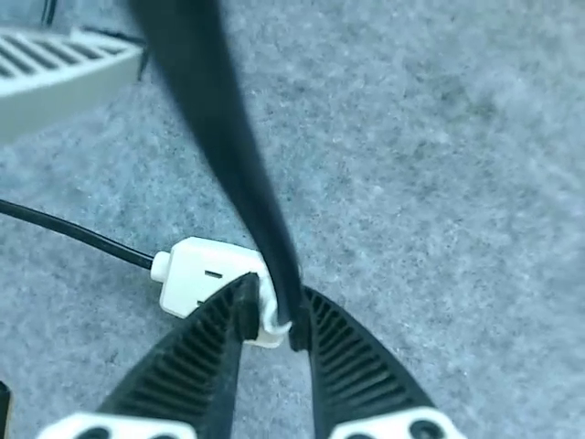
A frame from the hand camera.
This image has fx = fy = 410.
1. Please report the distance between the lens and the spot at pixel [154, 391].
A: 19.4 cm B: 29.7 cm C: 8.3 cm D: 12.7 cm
C
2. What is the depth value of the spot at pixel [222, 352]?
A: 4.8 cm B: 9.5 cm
B
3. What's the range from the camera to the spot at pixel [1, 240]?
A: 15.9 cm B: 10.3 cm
A
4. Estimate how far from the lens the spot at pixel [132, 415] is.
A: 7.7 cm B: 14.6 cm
A
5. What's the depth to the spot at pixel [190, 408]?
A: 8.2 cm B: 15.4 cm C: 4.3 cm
A
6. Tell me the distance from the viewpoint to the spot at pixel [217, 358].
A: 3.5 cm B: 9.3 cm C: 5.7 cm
B
